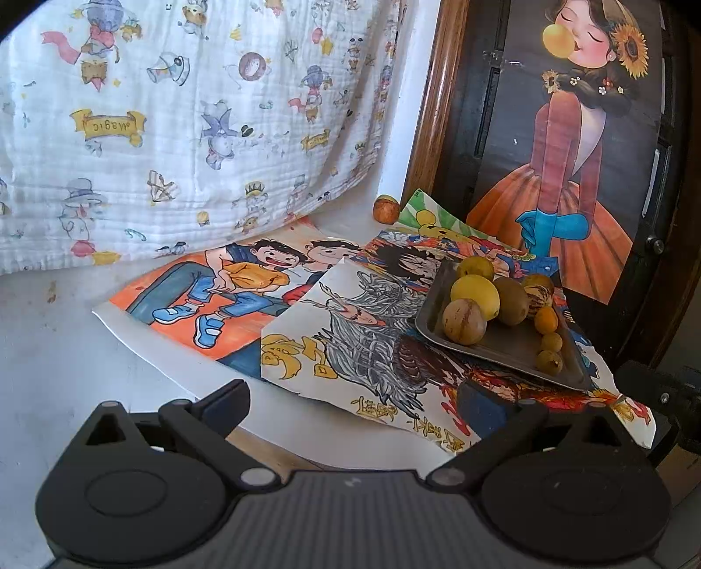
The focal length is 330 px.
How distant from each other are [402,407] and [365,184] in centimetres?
62.7

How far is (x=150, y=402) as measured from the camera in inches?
6.87

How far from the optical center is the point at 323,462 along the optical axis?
0.162 meters

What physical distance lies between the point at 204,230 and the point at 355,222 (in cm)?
41.7

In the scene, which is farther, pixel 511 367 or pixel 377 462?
pixel 511 367

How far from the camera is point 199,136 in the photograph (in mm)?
252

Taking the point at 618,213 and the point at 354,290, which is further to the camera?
the point at 618,213

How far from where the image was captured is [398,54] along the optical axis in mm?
612

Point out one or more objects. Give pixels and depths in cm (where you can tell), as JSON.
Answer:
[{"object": "grey metal tray", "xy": [508, 350]}, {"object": "white tabletop", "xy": [48, 350]}, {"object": "brown round fruit", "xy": [465, 321], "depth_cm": 30.1}, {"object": "yellow lemon", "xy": [476, 296]}, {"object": "printed white cloth", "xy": [175, 123], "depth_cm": 22.2}]

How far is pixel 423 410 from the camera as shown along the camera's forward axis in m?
0.206

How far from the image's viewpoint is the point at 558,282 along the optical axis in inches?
20.51

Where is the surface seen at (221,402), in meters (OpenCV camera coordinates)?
(-0.046, 0.034, 0.103)

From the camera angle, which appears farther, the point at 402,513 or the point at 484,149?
the point at 484,149

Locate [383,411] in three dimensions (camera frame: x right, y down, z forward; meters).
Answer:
(0.019, 0.066, 0.197)

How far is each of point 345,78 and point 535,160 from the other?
0.705m

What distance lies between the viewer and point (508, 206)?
2.953 ft

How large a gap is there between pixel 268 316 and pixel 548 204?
3.086 feet

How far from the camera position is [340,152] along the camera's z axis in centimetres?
51.3
